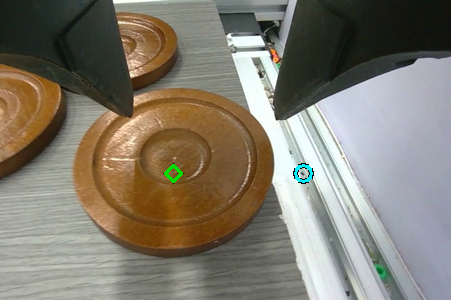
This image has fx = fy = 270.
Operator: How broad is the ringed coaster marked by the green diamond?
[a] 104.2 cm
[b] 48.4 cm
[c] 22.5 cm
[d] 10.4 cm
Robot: d
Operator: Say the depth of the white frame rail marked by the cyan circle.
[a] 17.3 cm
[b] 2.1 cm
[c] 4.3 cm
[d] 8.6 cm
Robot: a
